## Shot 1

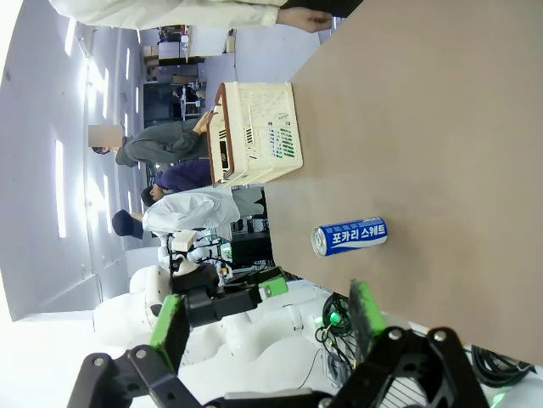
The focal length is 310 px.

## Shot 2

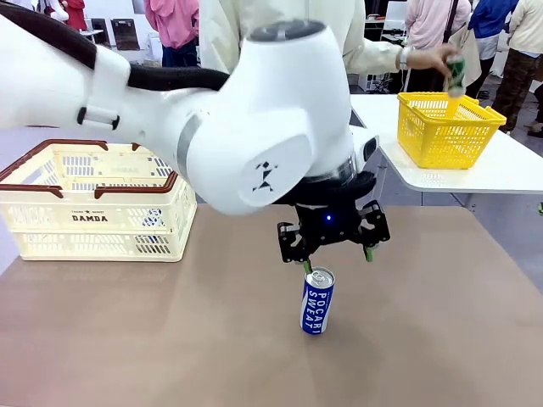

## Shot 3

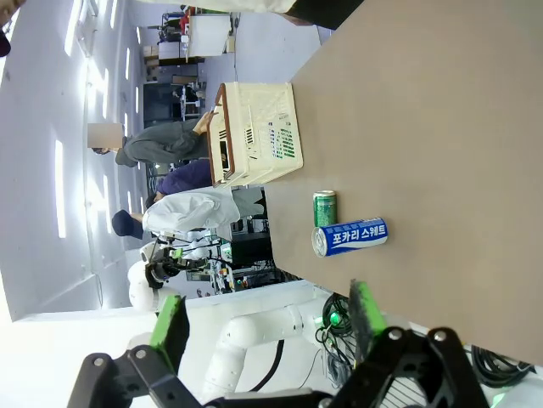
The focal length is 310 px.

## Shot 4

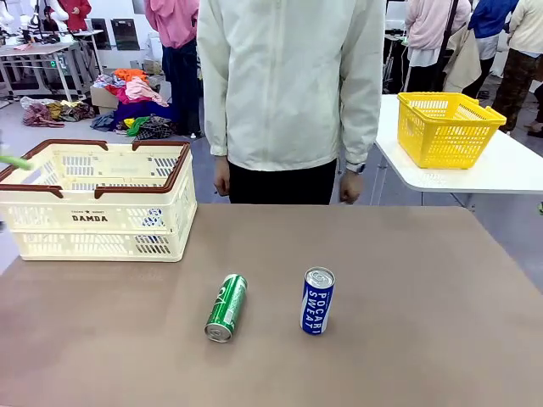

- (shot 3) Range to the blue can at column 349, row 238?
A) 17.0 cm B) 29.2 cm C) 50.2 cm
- C
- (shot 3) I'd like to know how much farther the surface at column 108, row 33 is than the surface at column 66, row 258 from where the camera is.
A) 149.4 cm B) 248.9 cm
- A
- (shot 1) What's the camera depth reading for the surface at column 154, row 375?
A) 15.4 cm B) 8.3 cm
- B
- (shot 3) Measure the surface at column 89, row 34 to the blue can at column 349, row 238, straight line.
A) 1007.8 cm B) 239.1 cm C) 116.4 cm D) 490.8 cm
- D
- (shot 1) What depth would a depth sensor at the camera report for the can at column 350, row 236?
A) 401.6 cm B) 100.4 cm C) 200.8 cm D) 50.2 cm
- D
